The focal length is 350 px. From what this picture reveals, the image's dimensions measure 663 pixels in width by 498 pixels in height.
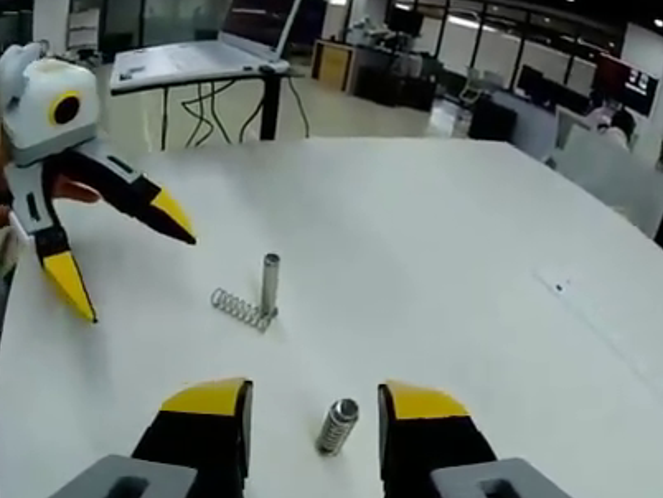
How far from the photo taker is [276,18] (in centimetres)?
44.6

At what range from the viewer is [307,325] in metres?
0.280

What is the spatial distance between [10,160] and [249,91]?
4503 millimetres

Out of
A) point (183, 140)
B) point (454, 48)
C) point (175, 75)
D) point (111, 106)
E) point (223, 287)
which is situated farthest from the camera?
point (454, 48)

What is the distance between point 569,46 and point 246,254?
6.413 m

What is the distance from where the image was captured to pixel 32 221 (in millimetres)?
159

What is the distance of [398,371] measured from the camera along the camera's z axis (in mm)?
257

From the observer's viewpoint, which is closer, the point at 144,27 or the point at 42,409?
the point at 42,409

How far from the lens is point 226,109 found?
3.398 meters

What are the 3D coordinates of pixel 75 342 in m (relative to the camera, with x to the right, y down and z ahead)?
(-0.196, 0.076, 0.210)

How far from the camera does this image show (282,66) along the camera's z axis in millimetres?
459

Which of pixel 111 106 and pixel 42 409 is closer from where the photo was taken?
pixel 42 409

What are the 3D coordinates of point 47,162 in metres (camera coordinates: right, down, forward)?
(-0.209, -0.062, 0.188)

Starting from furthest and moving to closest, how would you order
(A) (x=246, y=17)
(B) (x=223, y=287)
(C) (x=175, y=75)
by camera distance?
(A) (x=246, y=17) > (C) (x=175, y=75) > (B) (x=223, y=287)

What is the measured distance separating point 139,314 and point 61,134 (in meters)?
0.155

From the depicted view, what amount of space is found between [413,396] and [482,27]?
669.8cm

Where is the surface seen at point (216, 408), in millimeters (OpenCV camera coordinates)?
(-31, 44, 85)

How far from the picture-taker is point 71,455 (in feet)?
0.468

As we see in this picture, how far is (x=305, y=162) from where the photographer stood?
21.58 inches

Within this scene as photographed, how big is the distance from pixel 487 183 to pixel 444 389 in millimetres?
504

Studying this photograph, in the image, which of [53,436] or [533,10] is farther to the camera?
[533,10]

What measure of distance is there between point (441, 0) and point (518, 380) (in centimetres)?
685.9

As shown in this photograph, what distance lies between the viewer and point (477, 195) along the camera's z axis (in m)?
0.574
